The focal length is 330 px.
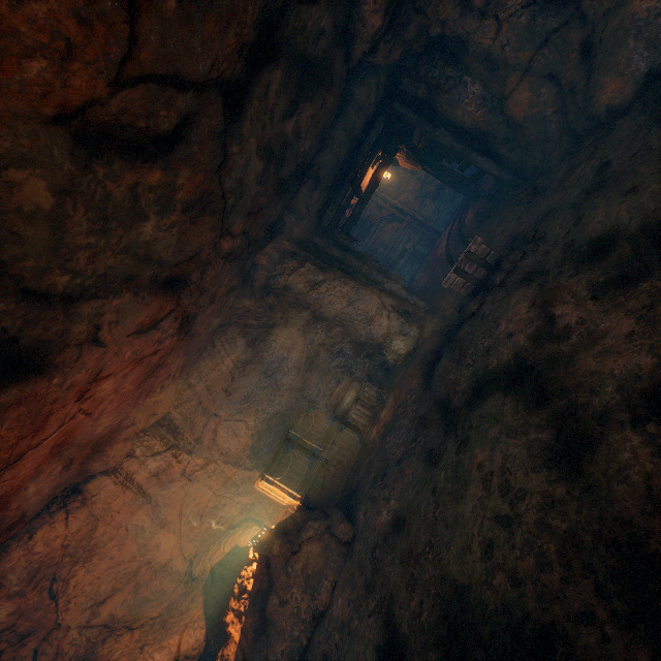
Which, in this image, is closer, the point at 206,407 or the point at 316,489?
the point at 316,489

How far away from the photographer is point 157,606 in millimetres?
7754

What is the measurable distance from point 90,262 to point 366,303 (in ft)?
23.3

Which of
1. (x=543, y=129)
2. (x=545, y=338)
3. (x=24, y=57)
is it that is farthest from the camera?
(x=543, y=129)

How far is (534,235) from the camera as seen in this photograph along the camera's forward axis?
5.86 m

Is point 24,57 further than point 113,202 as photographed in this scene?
No

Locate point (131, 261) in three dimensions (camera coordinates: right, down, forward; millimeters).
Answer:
(-2641, -912, 4391)

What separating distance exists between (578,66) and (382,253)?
1239 cm

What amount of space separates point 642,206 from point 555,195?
2.88 meters

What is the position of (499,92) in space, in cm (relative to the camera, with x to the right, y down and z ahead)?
(399, -563, 781)

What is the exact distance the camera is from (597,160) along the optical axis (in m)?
5.39

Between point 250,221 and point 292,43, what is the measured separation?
9.95 feet

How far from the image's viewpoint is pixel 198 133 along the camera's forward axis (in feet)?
12.4

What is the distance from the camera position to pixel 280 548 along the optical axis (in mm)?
6305

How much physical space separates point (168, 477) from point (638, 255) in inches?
414

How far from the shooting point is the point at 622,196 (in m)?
4.04

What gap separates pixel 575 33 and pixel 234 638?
12.7 metres

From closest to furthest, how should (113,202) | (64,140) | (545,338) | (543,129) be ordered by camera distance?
1. (64,140)
2. (113,202)
3. (545,338)
4. (543,129)

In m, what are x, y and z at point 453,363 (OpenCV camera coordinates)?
(2.17, 0.57, 5.81)

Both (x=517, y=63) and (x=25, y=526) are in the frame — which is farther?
(x=517, y=63)

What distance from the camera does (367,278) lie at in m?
10.3

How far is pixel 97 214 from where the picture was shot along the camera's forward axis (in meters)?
3.35

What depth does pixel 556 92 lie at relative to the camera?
702 centimetres
